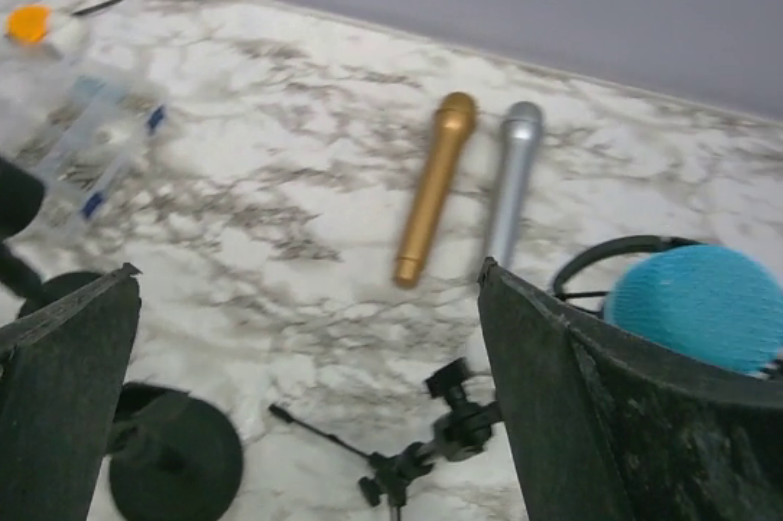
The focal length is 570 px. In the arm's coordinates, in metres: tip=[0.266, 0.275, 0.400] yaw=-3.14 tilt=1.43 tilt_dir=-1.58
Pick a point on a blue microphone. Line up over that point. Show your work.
Blue microphone: pixel (704, 300)
Going straight down, the gripper lands at: (306, 471)
Error right in the image ≈ 0.122 m
Error up in the image ≈ 0.004 m
Image right, in the arm's axes = (cos(yaw), sin(yaw)) = (cos(-3.14), sin(-3.14)) = (-1.000, -0.002)
Image up, in the arm's axes = (-sin(yaw), cos(yaw)) = (0.002, -1.000)
Move = error right × image right + error up × image up = 0.122 × (-1.000, -0.002) + 0.004 × (0.002, -1.000) = (-0.122, -0.004) m
New position = tip + move = (0.266, 0.275) + (-0.122, -0.004) = (0.144, 0.271) m
Distance to move = √((-0.122)² + (-0.004)²) = 0.122 m
Already lined up (within 0.02 m)? 0.122 ≥ 0.02, so no
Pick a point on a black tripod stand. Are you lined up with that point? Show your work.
Black tripod stand: pixel (463, 430)
Going straight down, the gripper lands at: (306, 471)
Error right in the image ≈ 0.064 m
Error up in the image ≈ -0.018 m, after correcting for the viewing angle (in raw pixels, the point is above the landing spot)
Image right, in the arm's axes = (cos(yaw), sin(yaw)) = (cos(-3.14), sin(-3.14)) = (-1.000, -0.002)
Image up, in the arm's axes = (-sin(yaw), cos(yaw)) = (0.002, -1.000)
Move = error right × image right + error up × image up = 0.064 × (-1.000, -0.002) + (-0.018) × (0.002, -1.000) = (-0.064, 0.018) m
New position = tip + move = (0.266, 0.275) + (-0.064, 0.018) = (0.202, 0.293) m
Distance to move = √((-0.064)² + 0.018²) = 0.066 m
Lined up (within 0.02 m)? 0.066 ≥ 0.02, so no
